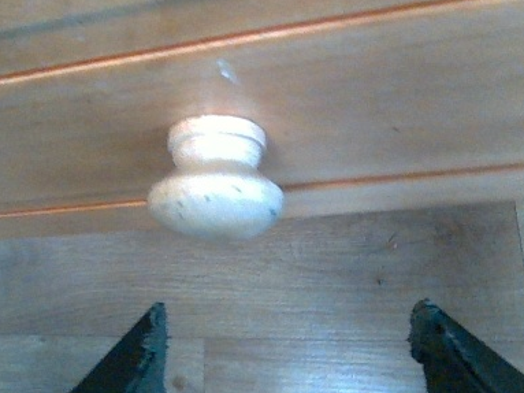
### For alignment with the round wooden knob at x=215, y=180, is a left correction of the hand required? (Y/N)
Y

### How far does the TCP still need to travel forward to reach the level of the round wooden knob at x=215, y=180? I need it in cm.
1 centimeter

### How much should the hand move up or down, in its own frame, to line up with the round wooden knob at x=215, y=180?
2.3 cm up

